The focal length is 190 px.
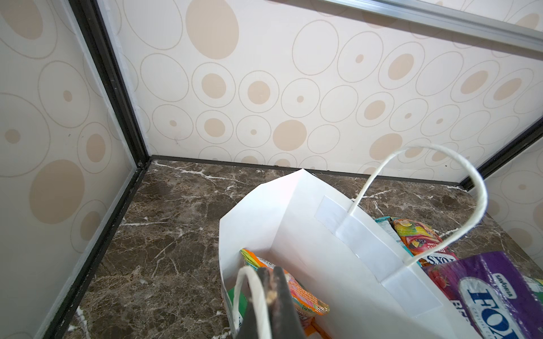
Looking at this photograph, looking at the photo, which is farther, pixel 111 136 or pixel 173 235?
pixel 111 136

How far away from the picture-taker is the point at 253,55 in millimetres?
428

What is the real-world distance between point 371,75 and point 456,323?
0.479 metres

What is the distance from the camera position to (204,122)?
0.529 m

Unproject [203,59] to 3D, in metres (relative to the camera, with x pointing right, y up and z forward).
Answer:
(-0.146, 0.231, 0.425)

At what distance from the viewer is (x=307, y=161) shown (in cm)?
65.5

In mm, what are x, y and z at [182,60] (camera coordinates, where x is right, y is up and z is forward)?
(-192, 228, 421)

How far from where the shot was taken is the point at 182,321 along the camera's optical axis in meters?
0.323

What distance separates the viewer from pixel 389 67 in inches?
18.27

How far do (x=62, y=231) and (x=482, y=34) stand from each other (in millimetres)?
891

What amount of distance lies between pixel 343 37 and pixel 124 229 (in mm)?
613

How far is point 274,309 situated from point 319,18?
18.71 inches

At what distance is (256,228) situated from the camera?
0.274 meters

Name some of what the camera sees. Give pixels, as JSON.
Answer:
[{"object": "orange snack", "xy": [296, 293]}]

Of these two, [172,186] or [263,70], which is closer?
[263,70]

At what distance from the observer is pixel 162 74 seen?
438 mm

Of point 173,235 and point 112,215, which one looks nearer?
point 173,235

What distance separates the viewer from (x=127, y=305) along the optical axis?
1.061 feet
